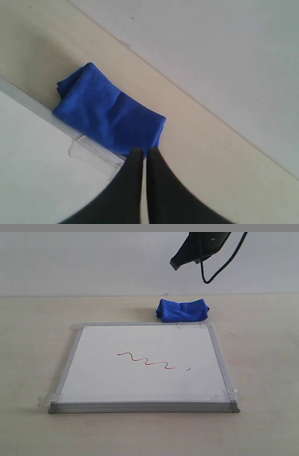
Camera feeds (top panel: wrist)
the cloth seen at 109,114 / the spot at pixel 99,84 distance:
4.5 cm.
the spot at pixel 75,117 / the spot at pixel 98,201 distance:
24.7 cm.
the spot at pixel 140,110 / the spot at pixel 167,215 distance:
27.6 cm.
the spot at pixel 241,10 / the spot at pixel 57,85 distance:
25.6 cm.
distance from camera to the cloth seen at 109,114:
32.0 cm.
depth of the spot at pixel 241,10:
24.3 cm.
